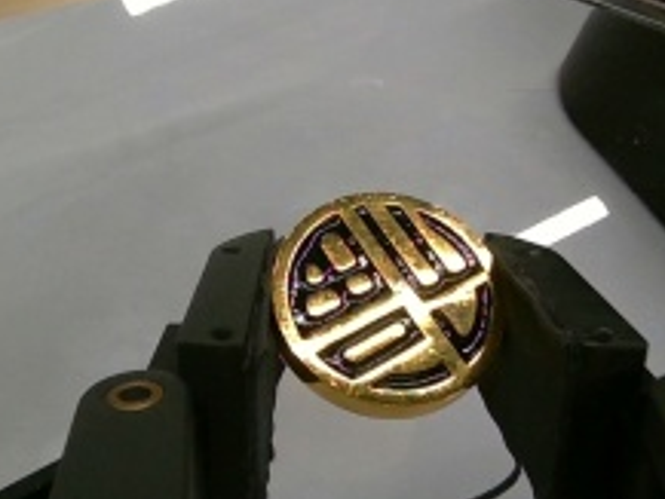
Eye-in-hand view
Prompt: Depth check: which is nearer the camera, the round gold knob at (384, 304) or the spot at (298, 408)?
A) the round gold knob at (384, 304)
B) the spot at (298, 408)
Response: A) the round gold knob at (384, 304)

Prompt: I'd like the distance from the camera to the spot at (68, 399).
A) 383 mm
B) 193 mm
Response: B) 193 mm

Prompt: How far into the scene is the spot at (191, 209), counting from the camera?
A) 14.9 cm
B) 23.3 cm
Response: B) 23.3 cm

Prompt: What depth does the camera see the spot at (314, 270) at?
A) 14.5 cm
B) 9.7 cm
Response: B) 9.7 cm

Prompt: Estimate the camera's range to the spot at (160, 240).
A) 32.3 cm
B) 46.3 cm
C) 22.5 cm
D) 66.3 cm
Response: C) 22.5 cm

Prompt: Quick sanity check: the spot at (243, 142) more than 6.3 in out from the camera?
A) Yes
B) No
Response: A) Yes

